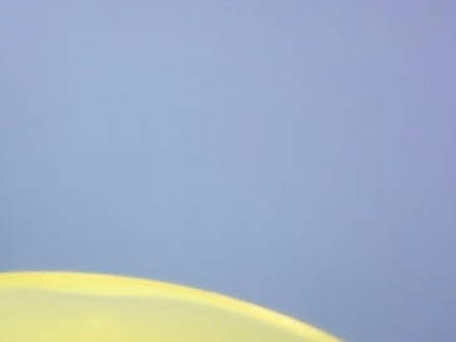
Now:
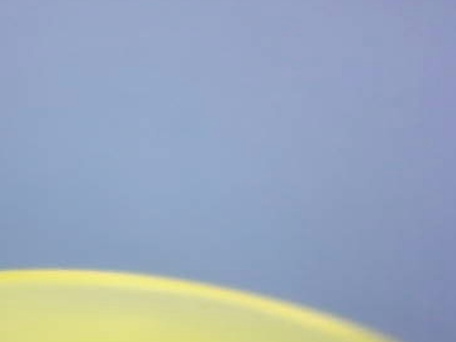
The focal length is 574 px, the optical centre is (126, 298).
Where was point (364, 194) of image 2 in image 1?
[357, 288]
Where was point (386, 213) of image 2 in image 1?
[379, 308]
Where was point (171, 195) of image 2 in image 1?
[185, 272]
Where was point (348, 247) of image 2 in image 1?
[346, 337]
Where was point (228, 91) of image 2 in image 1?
[232, 183]
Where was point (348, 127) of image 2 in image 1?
[340, 225]
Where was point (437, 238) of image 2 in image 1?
[426, 337]
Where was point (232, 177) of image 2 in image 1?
[238, 261]
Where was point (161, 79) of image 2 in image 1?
[173, 166]
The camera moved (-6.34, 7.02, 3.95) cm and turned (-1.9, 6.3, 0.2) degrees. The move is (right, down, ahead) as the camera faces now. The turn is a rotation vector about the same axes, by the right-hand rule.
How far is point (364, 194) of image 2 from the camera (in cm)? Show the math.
In image 1: (357, 288)
Lens distortion: small
With the camera's turn undone = (357, 288) rotated by (1.9, -6.3, -0.2) degrees = (287, 269)
Shift in x = 287 − 364 = -77 px
Pixels from centre = 287 − 126 = 161 px
Depth = (focal length × move right − pixels from centre × move ahead) ÷ shift = (574 × (-6.34) − 161 × 3.95) ÷ (-77) = (-3639.16 − 635.95) ÷ (-77) = -4275.11 ÷ (-77) = 55.5 cm
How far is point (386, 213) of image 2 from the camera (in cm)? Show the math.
In image 1: (379, 308)
Lens distortion: small
With the camera's turn undone = (379, 308) rotated by (1.9, -6.3, -0.2) degrees = (307, 288)
Shift in x = 307 − 386 = -79 px
Pixels from centre = 307 − 126 = 181 px
Depth = (focal length × move right − pixels from centre × move ahead) ÷ shift = (574 × (-6.34) − 181 × 3.95) ÷ (-79) = (-3639.16 − 714.95) ÷ (-79) = -4354.11 ÷ (-79) = 55.1 cm
